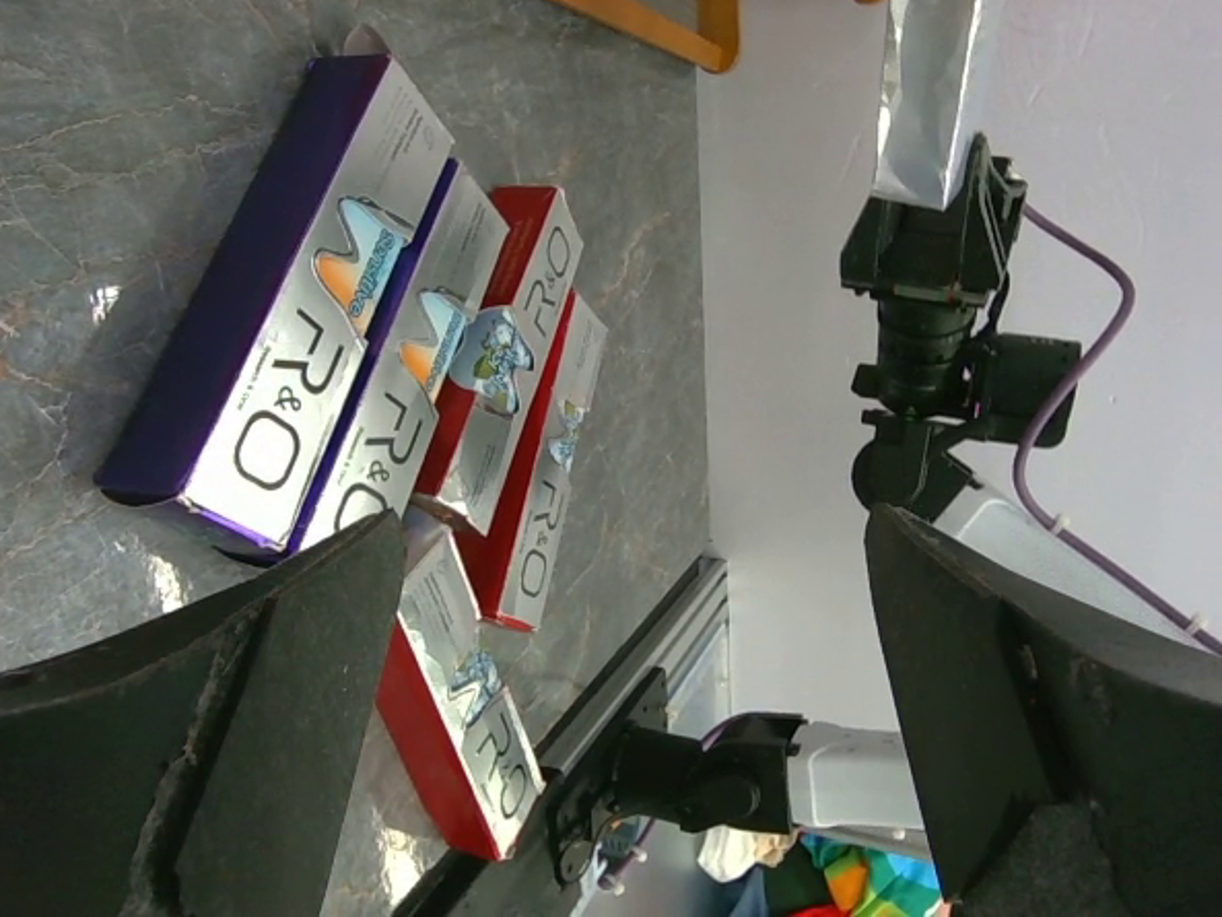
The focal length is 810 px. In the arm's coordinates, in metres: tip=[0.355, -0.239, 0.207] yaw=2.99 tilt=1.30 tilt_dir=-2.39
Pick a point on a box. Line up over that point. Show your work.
Box: pixel (229, 427)
Going straight down, the gripper lands at: (8, 487)
Error right in the picture ≈ 0.042 m
Error up in the picture ≈ 0.017 m
Picture right, in the arm's axes = (cos(yaw), sin(yaw)) = (cos(2.99), sin(2.99)) = (-0.989, 0.151)
Picture up, in the arm's axes = (-sin(yaw), cos(yaw)) = (-0.151, -0.989)
Move = error right * picture right + error up * picture up = 0.042 * (-0.989, 0.151) + 0.017 * (-0.151, -0.989) = (-0.044, -0.010) m
Target = tip + move = (0.355, -0.239) + (-0.044, -0.010) = (0.311, -0.249) m
Distance to move = sqrt((-0.044)^2 + (-0.010)^2) = 0.045 m
Already lined up (within 0.02 m)? 0.045 >= 0.02, so no
